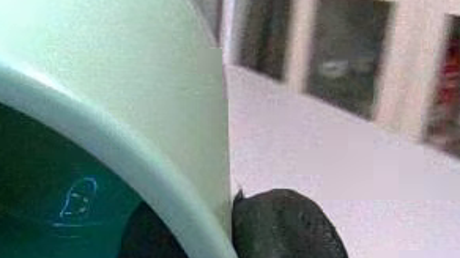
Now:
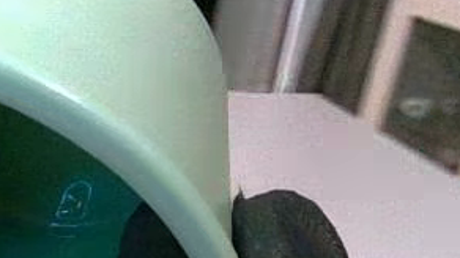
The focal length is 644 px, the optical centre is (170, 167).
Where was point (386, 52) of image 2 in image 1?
[300, 23]
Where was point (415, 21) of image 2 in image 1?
out of view
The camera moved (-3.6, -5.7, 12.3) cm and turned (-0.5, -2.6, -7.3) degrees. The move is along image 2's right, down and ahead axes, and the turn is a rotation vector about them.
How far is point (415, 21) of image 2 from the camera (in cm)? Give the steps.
Same point in image 1: out of view, so can't triangulate
Depth by eye ≈ 113.9 cm
